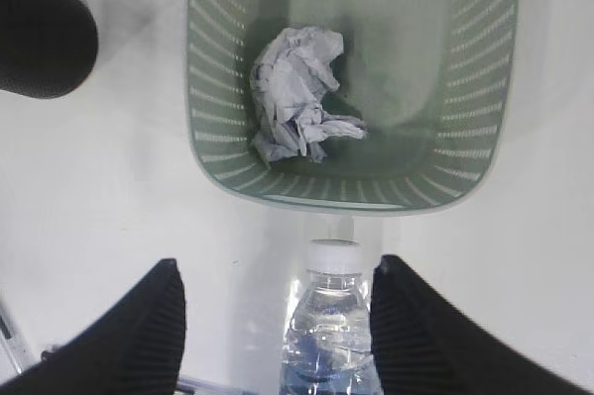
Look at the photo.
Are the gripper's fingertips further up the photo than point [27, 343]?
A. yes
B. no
A. yes
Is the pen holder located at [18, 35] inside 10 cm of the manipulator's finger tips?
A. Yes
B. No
B. No
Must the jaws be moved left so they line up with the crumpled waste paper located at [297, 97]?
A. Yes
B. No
B. No
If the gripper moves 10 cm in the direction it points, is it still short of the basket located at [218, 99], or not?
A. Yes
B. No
A. Yes
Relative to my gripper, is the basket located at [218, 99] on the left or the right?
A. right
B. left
B. left
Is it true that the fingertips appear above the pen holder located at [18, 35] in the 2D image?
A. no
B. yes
A. no
